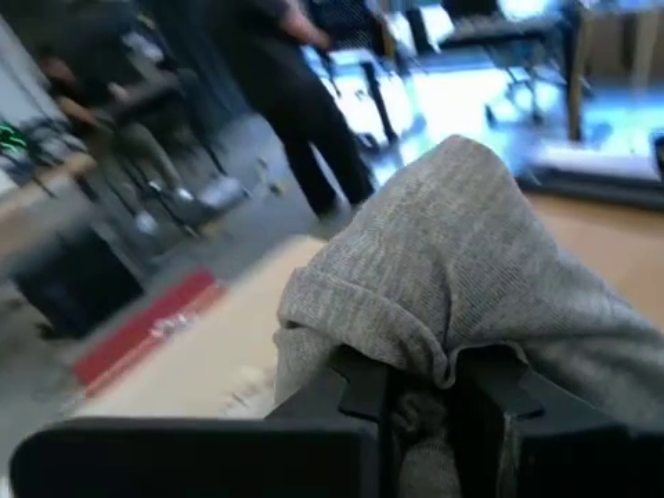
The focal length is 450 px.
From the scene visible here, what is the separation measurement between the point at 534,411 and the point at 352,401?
0.080 feet

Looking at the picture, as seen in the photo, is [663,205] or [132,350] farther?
[132,350]

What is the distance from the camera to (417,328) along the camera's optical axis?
86 millimetres

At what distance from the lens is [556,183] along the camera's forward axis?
2.589 feet

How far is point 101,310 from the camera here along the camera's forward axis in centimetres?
254.8

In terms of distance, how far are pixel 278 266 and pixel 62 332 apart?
249.6 cm

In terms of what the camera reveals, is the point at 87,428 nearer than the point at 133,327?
Yes

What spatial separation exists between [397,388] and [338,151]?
212.4 centimetres

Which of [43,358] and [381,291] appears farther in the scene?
[43,358]

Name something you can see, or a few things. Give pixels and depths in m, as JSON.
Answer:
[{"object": "table", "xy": [663, 298], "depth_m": 0.542}, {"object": "grey garment", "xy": [423, 363], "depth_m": 0.086}]

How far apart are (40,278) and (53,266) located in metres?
0.083

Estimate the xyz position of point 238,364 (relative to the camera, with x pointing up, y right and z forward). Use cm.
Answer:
(-12.8, -10.3, 50.1)

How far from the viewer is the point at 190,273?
2.665 meters

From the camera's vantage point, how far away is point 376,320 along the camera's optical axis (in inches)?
3.43

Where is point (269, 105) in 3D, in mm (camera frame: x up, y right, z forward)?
(623, -272, 1970)

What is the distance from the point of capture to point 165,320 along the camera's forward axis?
2350mm

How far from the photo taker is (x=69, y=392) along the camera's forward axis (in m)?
2.172

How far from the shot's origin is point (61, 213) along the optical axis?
8.574 feet
